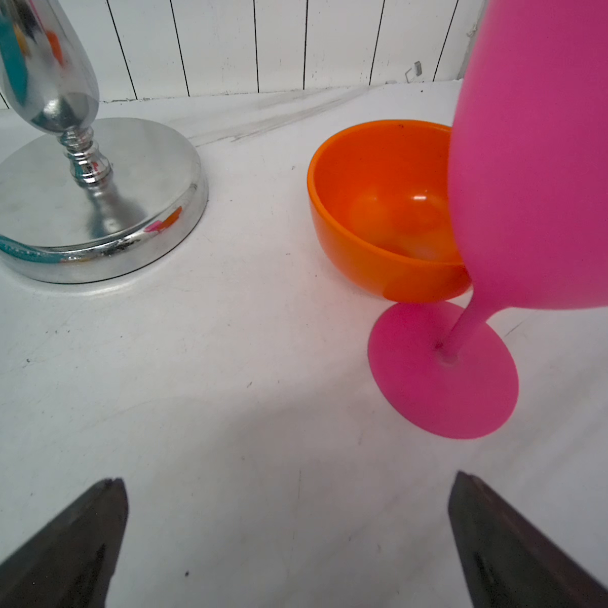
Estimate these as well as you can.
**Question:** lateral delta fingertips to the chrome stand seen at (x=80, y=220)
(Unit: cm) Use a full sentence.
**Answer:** The left/right displacement of the chrome stand seen at (x=80, y=220) relative to the tool tip is 12.7 cm to the left.

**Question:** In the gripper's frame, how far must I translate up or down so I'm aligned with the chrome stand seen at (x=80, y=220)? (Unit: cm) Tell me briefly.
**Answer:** Go 3.7 cm up.

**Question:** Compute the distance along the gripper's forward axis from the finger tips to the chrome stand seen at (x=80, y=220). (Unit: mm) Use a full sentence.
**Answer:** The remaining forward travel before the fingers are even with the chrome stand seen at (x=80, y=220) is 144 mm.

